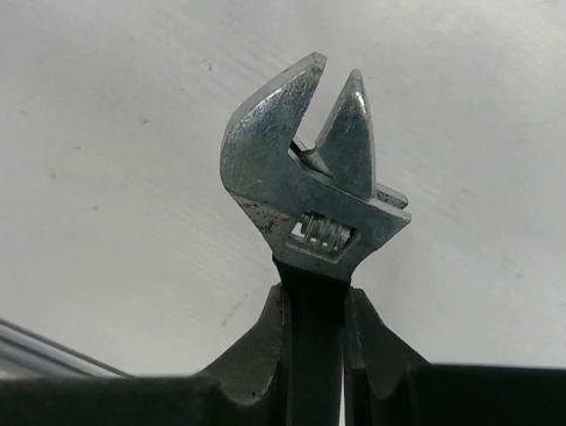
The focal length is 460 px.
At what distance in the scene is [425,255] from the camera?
0.752ft

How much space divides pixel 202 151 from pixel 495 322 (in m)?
0.183

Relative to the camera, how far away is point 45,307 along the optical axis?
27.2cm

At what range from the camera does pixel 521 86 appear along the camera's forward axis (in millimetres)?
184

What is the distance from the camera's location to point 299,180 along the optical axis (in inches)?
4.23

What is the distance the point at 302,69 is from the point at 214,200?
13.6cm

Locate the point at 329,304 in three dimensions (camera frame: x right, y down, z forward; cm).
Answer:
(1.4, 2.8, 13.8)

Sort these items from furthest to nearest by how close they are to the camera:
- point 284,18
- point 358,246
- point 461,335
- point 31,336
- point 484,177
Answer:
point 31,336
point 461,335
point 484,177
point 284,18
point 358,246

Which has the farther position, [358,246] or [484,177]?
[484,177]

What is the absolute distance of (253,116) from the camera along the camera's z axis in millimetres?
100

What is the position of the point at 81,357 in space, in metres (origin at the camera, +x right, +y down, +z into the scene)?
(-0.124, 0.090, 0.290)

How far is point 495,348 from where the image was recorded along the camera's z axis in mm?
256

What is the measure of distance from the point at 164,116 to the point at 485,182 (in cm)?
14.9

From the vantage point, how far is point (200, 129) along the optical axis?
0.208 metres

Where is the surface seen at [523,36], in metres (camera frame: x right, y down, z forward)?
(0.095, -0.070, 0.175)

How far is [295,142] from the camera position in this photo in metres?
0.105

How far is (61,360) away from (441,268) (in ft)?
0.778

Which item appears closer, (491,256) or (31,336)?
(491,256)

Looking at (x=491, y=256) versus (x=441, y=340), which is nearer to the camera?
(x=491, y=256)

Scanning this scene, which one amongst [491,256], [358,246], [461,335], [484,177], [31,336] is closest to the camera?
[358,246]

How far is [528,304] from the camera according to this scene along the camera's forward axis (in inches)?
9.37
